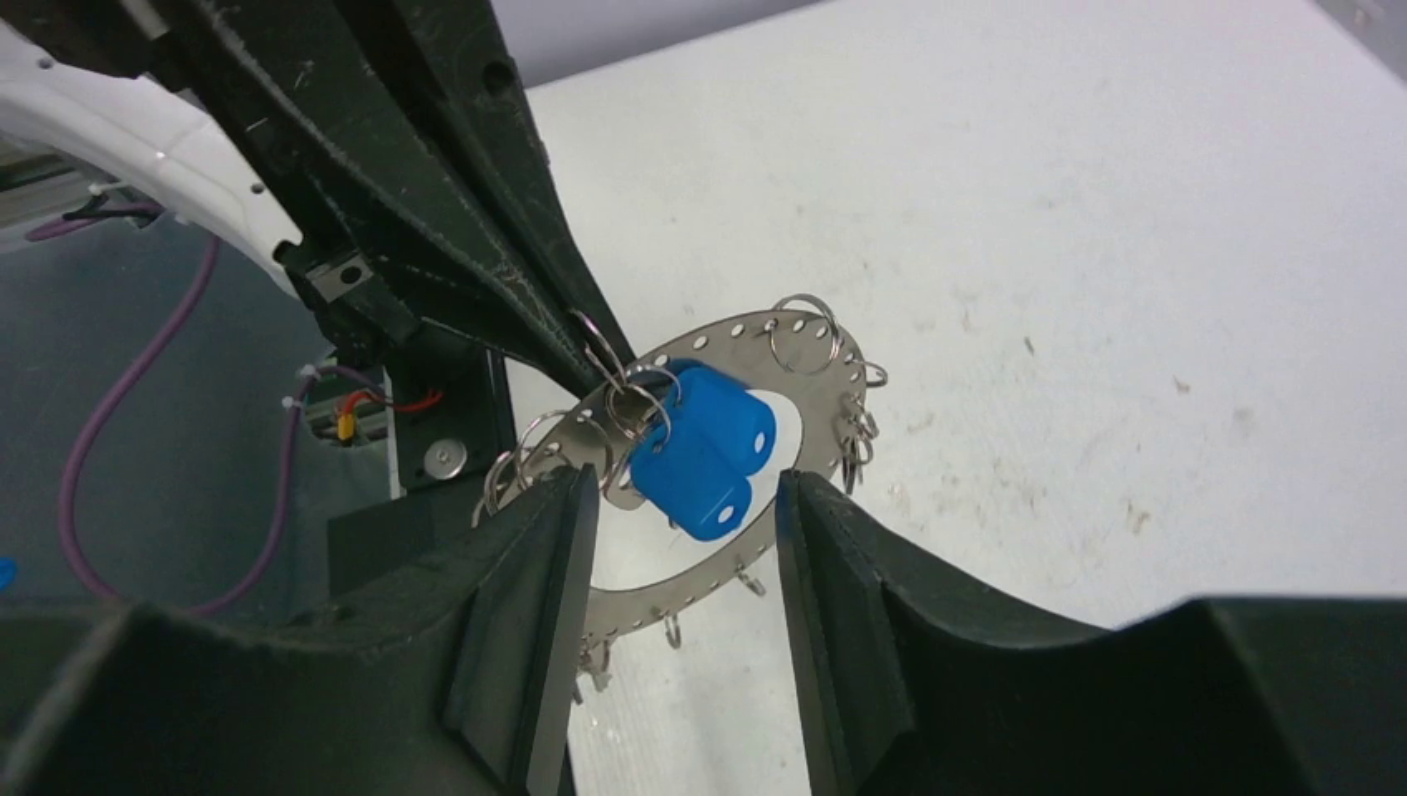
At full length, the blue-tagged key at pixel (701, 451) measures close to 4 centimeters.
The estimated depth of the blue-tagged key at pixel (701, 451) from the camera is 17 centimeters.
